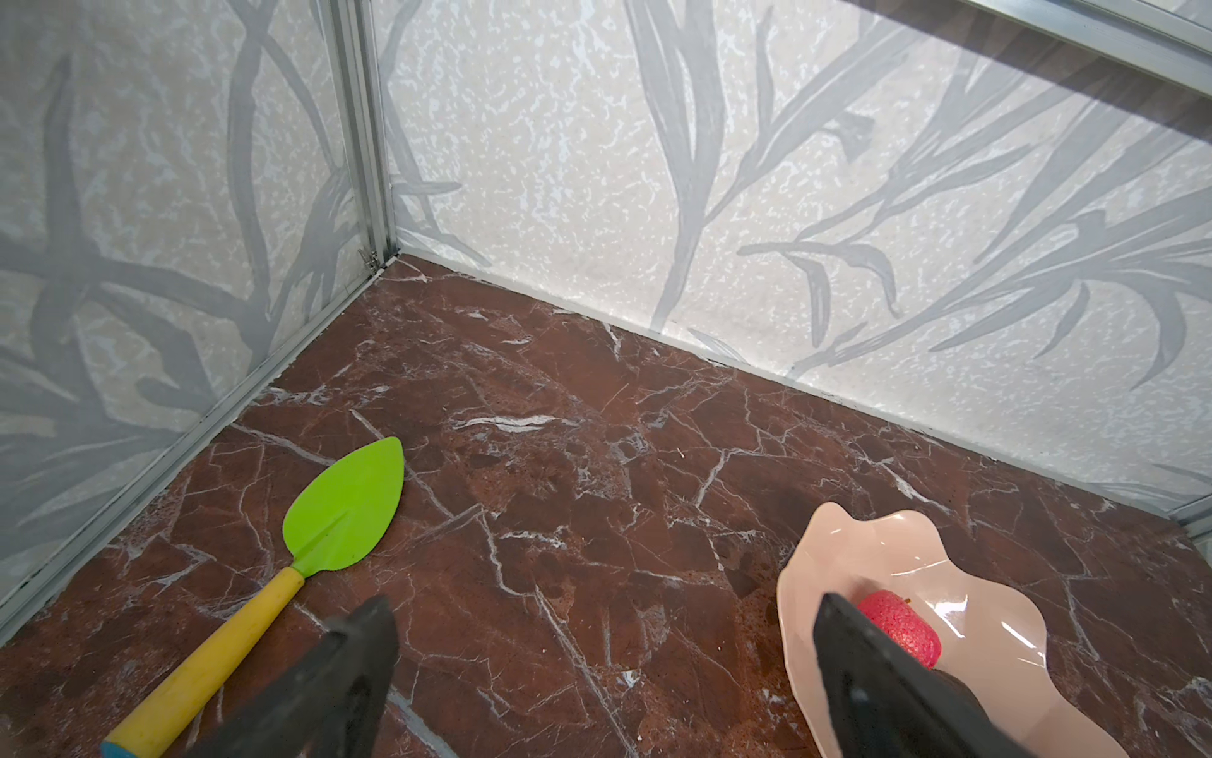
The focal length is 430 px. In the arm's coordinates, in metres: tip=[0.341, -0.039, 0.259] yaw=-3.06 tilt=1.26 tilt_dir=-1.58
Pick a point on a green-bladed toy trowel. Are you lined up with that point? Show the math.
Green-bladed toy trowel: pixel (338, 517)
Where the gripper would land if lowered vertically: below the picture
Error right in the picture ~ -0.142 m
Error up in the picture ~ 0.131 m
Picture right, in the arm's axes = (cos(yaw), sin(yaw)) = (cos(-3.06), sin(-3.06)) = (-0.997, -0.082)
Picture up, in the arm's axes = (-sin(yaw), cos(yaw)) = (0.082, -0.997)
Move = error right * picture right + error up * picture up = -0.142 * (-0.997, -0.082) + 0.131 * (0.082, -0.997) = (0.152, -0.119) m
Goal = tip + move = (0.341, -0.039) + (0.152, -0.119) = (0.493, -0.158) m
Distance to move = sqrt(0.152**2 + (-0.119)**2) = 0.193 m
Lined up (within 0.02 m)? 0.193 >= 0.02, so no
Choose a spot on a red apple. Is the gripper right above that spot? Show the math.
Red apple: pixel (881, 606)
Where the gripper would land if lowered vertically: below the picture
Error right in the picture ~ 0.285 m
Error up in the picture ~ 0.085 m
Picture right, in the arm's axes = (cos(yaw), sin(yaw)) = (cos(-3.06), sin(-3.06)) = (-0.997, -0.082)
Picture up, in the arm's axes = (-sin(yaw), cos(yaw)) = (0.082, -0.997)
Move = error right * picture right + error up * picture up = 0.285 * (-0.997, -0.082) + 0.085 * (0.082, -0.997) = (-0.277, -0.108) m
Goal = tip + move = (0.341, -0.039) + (-0.277, -0.108) = (0.064, -0.147) m
Distance to move = sqrt((-0.277)**2 + (-0.108)**2) = 0.297 m
Lined up (within 0.02 m)? 0.297 >= 0.02, so no
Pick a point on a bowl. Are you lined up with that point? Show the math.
Bowl: pixel (852, 559)
Where the gripper would land if lowered vertically: below the picture
Error right in the picture ~ 0.289 m
Error up in the picture ~ 0.127 m
Picture right, in the arm's axes = (cos(yaw), sin(yaw)) = (cos(-3.06), sin(-3.06)) = (-0.997, -0.082)
Picture up, in the arm's axes = (-sin(yaw), cos(yaw)) = (0.082, -0.997)
Move = error right * picture right + error up * picture up = 0.289 * (-0.997, -0.082) + 0.127 * (0.082, -0.997) = (-0.278, -0.150) m
Goal = tip + move = (0.341, -0.039) + (-0.278, -0.150) = (0.063, -0.189) m
Distance to move = sqrt((-0.278)**2 + (-0.150)**2) = 0.316 m
Lined up (within 0.02 m)? 0.316 >= 0.02, so no
